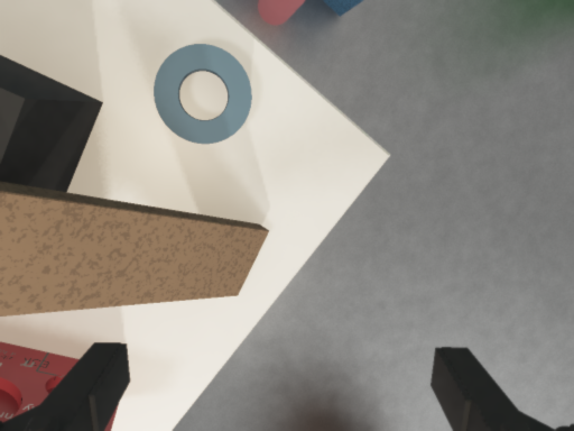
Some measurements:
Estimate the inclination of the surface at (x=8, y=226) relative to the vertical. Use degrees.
45 deg

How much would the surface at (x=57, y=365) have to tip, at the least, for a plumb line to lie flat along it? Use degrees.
0 deg

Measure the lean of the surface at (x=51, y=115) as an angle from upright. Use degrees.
0 deg

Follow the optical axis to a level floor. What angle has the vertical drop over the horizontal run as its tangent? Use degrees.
73 deg

